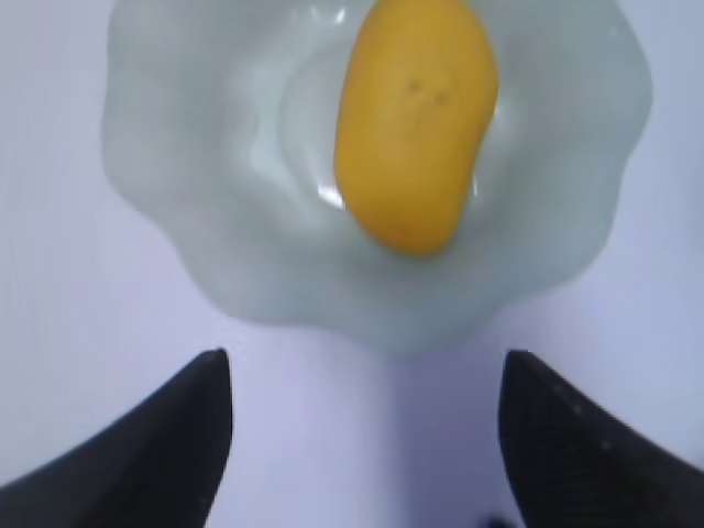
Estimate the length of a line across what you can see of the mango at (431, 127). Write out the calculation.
Actual size ≈ 6.0 cm
Opposite edges: (340, 110), (484, 137)
Size in the image = √((484 − 340)² + (137 − 110)²) = 147 px
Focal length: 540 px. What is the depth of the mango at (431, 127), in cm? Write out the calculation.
Depth = focal length × actual size ÷ size in the image = 540 × 6.0 ÷ 147 = 22.0 cm
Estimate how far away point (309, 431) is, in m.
0.25
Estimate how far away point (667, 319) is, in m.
0.25
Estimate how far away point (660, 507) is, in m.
0.06
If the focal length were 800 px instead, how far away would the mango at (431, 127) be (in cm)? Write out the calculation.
Depth = focal length × actual size ÷ size in the image = 800 × 6.0 ÷ 147 = 32.7 cm
